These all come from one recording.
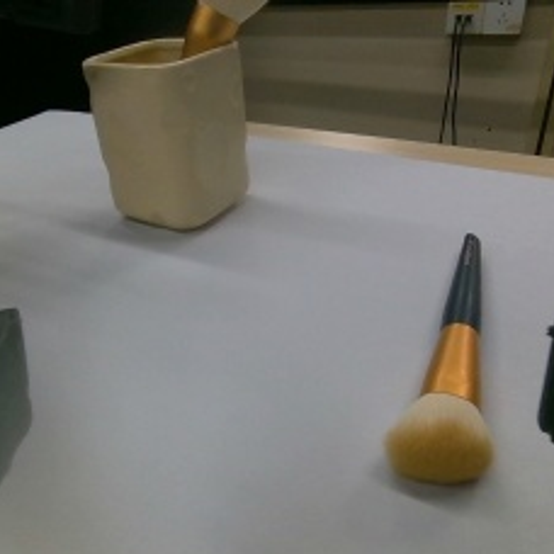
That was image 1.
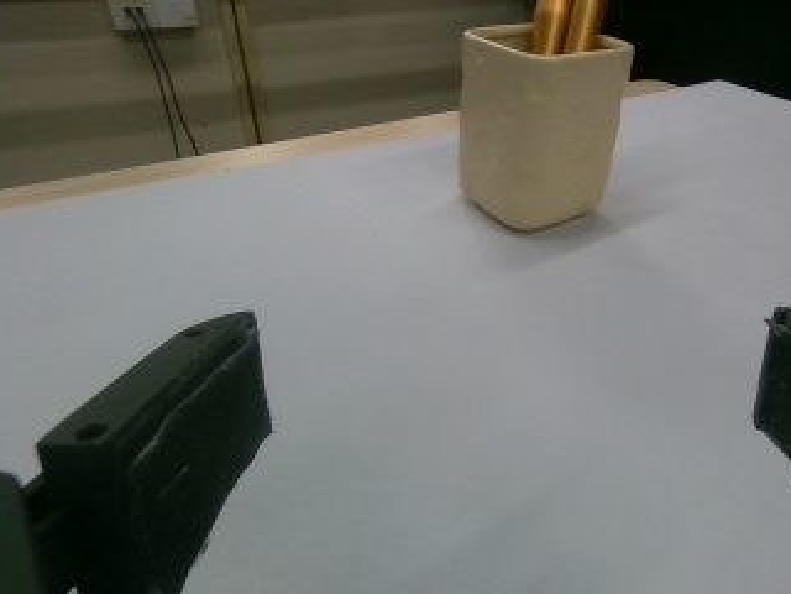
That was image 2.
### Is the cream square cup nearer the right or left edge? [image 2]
Right

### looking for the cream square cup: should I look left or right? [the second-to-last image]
Left

